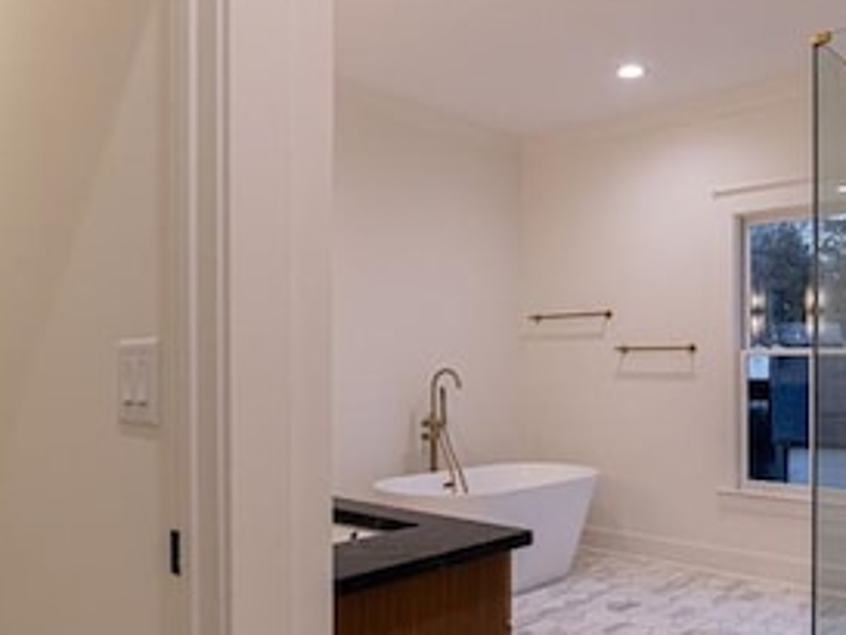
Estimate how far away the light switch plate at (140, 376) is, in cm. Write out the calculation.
Opposite edges: (137, 338), (137, 426)
Actual size: about 12.5 cm
Size in pixels = 426 - 338 = 88 px
Focal length: about 810 px
Distance from the camera = focal length * actual size / size in pixels = 810 * 12.5 / 88 = 115.1 cm
